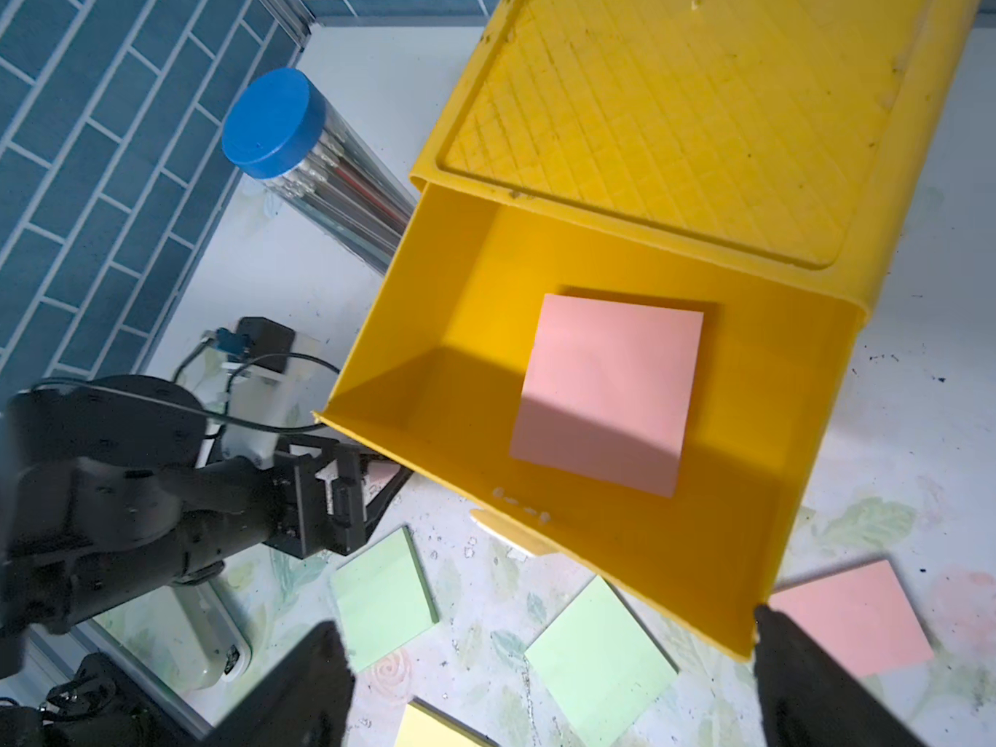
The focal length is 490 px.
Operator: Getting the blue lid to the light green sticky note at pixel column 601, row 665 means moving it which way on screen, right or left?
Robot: right
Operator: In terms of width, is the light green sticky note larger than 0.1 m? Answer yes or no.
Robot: No.
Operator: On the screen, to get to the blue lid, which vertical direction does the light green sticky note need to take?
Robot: up
